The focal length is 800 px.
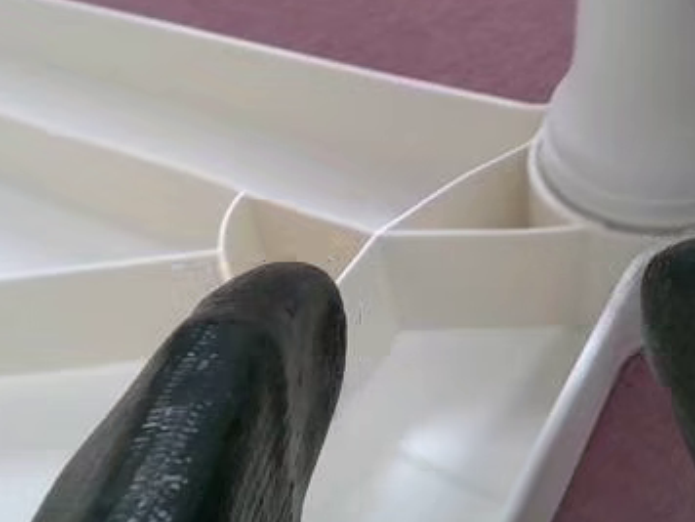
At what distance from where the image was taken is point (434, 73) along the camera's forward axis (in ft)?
0.866

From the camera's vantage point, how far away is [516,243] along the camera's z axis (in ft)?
0.576

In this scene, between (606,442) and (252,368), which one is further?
(606,442)

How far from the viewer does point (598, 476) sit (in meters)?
0.158

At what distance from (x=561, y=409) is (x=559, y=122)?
2.50 inches

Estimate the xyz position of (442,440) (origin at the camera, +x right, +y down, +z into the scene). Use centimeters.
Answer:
(2.0, 3.8, 16.9)

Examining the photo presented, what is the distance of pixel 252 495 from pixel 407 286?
119 millimetres

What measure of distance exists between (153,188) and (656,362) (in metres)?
0.161

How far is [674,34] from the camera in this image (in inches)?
5.59

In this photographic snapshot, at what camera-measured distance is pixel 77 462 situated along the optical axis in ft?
0.213

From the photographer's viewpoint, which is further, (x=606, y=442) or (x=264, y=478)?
(x=606, y=442)

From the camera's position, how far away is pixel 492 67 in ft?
0.850

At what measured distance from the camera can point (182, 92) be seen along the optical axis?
27.7cm

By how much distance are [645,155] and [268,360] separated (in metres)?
0.116

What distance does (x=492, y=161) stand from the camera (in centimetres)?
19.5

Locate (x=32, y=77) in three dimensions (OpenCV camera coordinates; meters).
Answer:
(-0.116, -0.069, 0.308)

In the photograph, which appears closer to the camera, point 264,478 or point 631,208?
point 264,478
